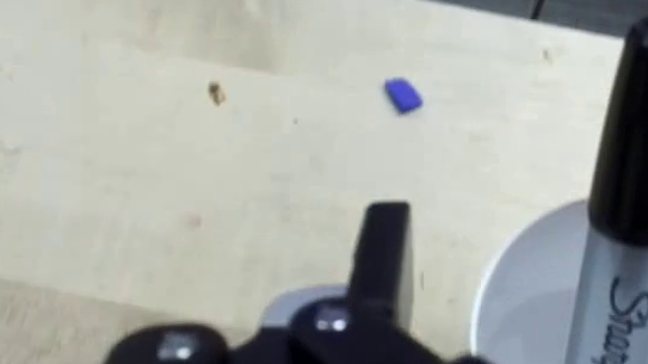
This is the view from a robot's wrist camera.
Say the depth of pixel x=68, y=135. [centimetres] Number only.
31.9
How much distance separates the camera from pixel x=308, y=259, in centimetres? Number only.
29.4
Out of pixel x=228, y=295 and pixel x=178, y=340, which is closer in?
pixel x=178, y=340
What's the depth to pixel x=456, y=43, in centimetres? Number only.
32.1
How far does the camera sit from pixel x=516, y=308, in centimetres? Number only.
21.8
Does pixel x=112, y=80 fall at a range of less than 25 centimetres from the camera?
No
